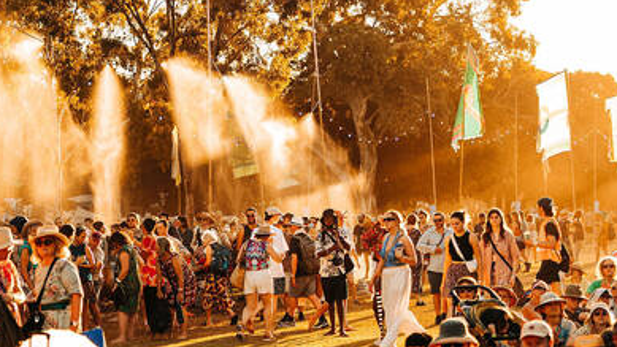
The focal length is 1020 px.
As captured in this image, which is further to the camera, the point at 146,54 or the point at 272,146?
the point at 272,146

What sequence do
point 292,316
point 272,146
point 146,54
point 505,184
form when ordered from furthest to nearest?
1. point 505,184
2. point 272,146
3. point 146,54
4. point 292,316

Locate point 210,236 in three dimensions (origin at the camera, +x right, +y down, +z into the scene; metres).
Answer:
(-1.77, 1.14, 18.28)

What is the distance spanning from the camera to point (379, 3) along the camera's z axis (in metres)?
45.7

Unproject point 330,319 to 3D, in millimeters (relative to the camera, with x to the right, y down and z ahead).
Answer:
(363, 2410, 16912)

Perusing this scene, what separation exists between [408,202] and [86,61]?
33.0 meters

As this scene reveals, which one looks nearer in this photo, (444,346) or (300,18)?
(444,346)

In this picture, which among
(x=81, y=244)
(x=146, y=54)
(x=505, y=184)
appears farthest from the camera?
(x=505, y=184)

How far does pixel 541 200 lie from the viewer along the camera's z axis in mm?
13651

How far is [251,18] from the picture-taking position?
1275 inches

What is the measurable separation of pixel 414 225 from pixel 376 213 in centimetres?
3285

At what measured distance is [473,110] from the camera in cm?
2361

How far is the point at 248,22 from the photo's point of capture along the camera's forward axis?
106 ft

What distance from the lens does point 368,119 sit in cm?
5047

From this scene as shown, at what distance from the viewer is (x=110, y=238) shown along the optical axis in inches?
644

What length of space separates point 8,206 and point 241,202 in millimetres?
19996

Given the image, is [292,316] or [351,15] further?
[351,15]

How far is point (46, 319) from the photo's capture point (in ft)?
30.8

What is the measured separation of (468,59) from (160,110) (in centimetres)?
1246

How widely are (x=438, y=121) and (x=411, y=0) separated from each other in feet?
23.1

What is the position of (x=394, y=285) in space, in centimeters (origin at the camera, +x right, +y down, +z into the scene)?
(115, 152, 1384)

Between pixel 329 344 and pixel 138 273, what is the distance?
325 centimetres

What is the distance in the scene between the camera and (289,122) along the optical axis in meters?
47.1
